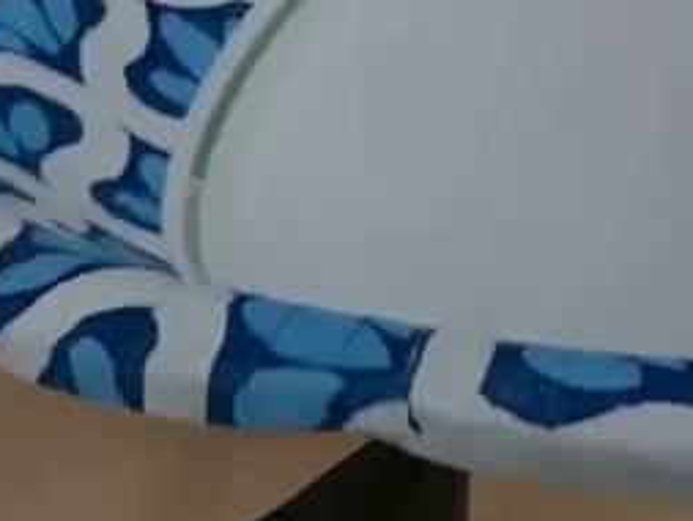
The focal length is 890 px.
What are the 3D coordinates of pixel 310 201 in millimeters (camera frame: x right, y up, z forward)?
(-5, 10, 152)

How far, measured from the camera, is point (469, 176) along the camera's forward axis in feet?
0.479

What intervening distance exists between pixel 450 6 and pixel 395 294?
4.9 centimetres

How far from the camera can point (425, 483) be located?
0.081 metres

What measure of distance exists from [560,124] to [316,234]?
0.145ft

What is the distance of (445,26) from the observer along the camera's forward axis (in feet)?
0.487

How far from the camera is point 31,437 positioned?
0.170m

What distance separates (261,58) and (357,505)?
0.095 meters

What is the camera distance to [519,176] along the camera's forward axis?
0.472ft

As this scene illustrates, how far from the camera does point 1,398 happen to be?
0.174 metres

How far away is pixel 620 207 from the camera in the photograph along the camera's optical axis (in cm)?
13.9

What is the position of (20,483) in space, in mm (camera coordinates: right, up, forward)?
(-55, -39, 168)

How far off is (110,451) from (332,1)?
0.286 feet

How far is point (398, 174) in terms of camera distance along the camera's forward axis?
0.489 ft

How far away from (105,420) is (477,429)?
0.110m

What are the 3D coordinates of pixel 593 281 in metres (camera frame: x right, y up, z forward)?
(0.040, -0.003, 0.139)

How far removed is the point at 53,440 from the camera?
0.557ft
